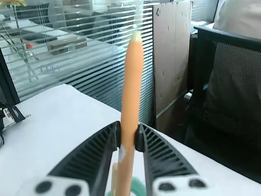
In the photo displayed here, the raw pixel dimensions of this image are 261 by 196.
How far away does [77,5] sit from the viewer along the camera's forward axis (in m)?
0.65

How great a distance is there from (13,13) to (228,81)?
67.9 centimetres

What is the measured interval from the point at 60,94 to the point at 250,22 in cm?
63.8

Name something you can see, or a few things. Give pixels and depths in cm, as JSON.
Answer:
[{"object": "orange pencil", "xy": [131, 81], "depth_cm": 12.8}]

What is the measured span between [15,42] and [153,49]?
1.923 ft

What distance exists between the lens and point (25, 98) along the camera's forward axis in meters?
0.58

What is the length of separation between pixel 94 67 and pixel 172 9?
0.50 m

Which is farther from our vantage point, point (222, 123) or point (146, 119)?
point (146, 119)

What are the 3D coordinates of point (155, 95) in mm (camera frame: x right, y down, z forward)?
(113, -16, 1016)

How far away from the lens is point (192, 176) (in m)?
0.08

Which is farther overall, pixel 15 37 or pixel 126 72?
pixel 15 37

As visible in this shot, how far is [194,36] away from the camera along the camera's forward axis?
1117 millimetres

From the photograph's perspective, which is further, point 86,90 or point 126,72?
point 86,90

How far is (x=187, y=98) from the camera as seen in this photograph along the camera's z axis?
0.71 m

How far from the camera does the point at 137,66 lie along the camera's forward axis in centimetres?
12.5

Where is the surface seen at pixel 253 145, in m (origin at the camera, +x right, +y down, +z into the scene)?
(0.381, 0.152, 0.590)

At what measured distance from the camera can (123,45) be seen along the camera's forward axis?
84.1 centimetres

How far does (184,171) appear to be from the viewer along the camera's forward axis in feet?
0.29
